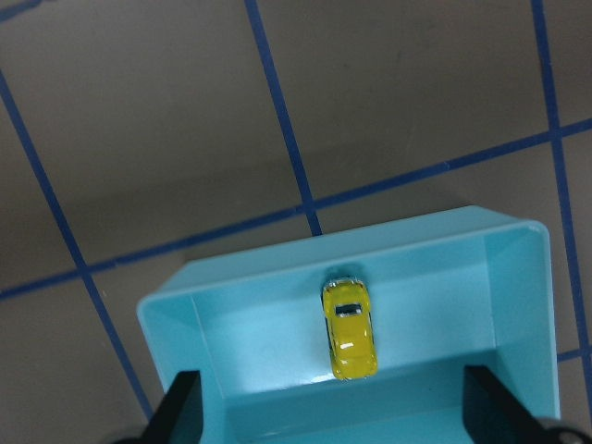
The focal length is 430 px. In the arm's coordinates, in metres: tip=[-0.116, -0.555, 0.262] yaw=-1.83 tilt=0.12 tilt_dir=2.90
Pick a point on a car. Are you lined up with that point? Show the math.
Car: at (344, 295)
Where the gripper would land: (310, 224)
Gap right in the picture ≈ 0.032 m
Gap up in the picture ≈ -0.065 m
Picture right, in the arm's axes = (cos(yaw), sin(yaw)) = (cos(-1.83), sin(-1.83)) = (-0.256, -0.967)
Picture up, in the arm's axes = (-sin(yaw), cos(yaw)) = (0.967, -0.256)
Move = gap right · picture right + gap up · picture up = 0.032 · (-0.256, -0.967) + (-0.065) · (0.967, -0.256) = (-0.071, -0.014) m
New position = tip + move = (-0.116, -0.555) + (-0.071, -0.014) = (-0.187, -0.569) m
Distance to move = √((-0.071)² + (-0.014)²) = 0.072 m
Lined up (within 0.02 m)? 0.072 ≥ 0.02, so no
